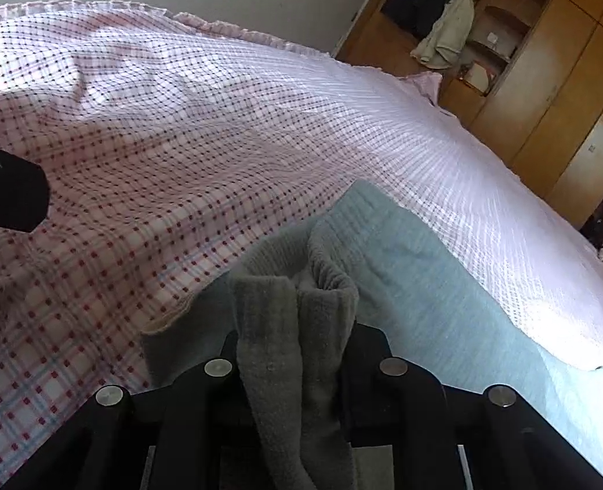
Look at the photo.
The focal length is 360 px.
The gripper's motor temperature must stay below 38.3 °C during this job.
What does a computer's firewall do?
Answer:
It monitors network traffic and blocks connections that its rules don't allow.
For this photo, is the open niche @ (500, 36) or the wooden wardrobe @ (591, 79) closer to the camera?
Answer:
I'd say the wooden wardrobe.
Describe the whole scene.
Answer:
A black gripper is holding a bunched-up part of a plain grey-blue fabric item, which lies on a pink and white checked cloth. Behind it are wooden cupboards with an open niche, and some clothing hangs nearby.
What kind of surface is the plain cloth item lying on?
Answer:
A checked cloth, likely a bedspread
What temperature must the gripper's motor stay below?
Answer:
38.3 °C
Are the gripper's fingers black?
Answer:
Yes, the gripper's fingers are black.
